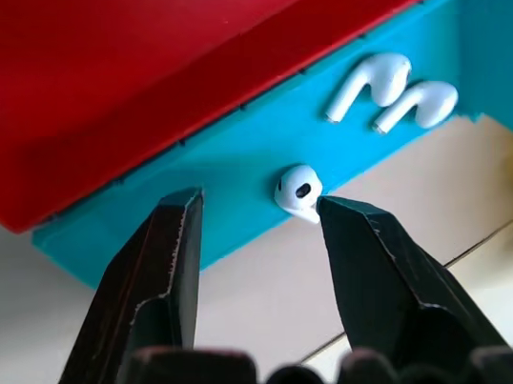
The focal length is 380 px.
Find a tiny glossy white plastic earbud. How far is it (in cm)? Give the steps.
Location: (434, 96)
Endpoints: (386, 109), (457, 101)
Size in the image = sqrt((457 - 386)**2 + (109 - 101)**2) = 71 px
Actual size ~ 2.4 cm
Depth = focal length * actual size / size in the image = 380 * 2.4 / 71 = 12.8 cm
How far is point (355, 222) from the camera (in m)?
0.084
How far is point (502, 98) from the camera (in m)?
0.129
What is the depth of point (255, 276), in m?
0.161
